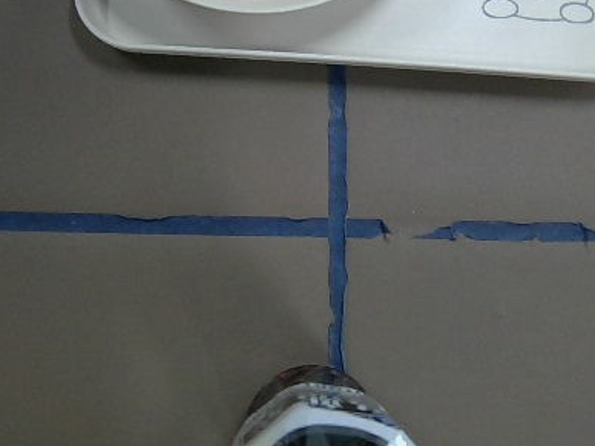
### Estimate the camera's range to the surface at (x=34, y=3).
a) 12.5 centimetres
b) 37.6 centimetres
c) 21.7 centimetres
b) 37.6 centimetres

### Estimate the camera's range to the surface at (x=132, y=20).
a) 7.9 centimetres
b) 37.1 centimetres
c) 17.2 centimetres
b) 37.1 centimetres

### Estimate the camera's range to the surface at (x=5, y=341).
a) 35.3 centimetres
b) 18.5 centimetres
a) 35.3 centimetres

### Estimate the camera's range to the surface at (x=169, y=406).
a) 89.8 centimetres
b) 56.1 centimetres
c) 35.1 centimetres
c) 35.1 centimetres

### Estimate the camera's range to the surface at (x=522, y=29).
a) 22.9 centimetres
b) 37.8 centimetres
b) 37.8 centimetres

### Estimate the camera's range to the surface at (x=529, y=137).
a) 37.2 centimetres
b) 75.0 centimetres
a) 37.2 centimetres

